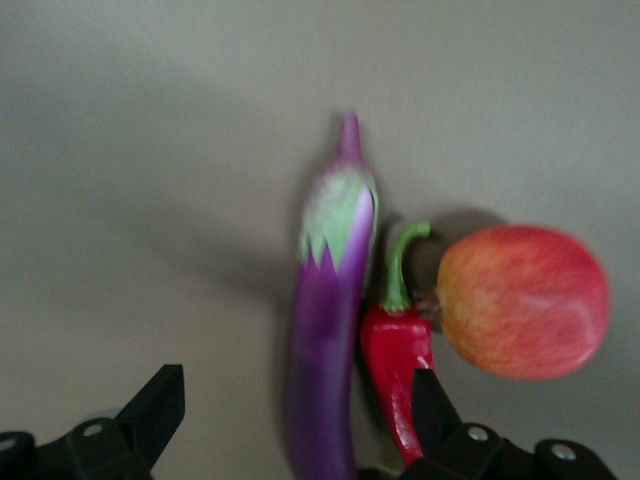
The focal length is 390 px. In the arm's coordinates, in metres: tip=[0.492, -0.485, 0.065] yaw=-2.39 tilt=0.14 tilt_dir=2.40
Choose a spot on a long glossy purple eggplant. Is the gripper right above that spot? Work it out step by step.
Long glossy purple eggplant: pixel (330, 331)
Going straight down, the gripper lands at: (302, 341)
Error right in the picture ≈ 0.015 m
Error up in the picture ≈ 0.006 m
Picture right, in the arm's axes = (cos(yaw), sin(yaw)) = (cos(-2.39), sin(-2.39)) = (-0.731, -0.683)
Picture up, in the arm's axes = (-sin(yaw), cos(yaw)) = (0.683, -0.731)
Move = error right · picture right + error up · picture up = 0.015 · (-0.731, -0.683) + 0.006 · (0.683, -0.731) = (-0.007, -0.015) m
New position = tip + move = (0.492, -0.485) + (-0.007, -0.015) = (0.485, -0.500) m
Length of the move = √((-0.007)² + (-0.015)²) = 0.017 m
Lined up (within 0.02 m)? 0.017 < 0.02, so yes
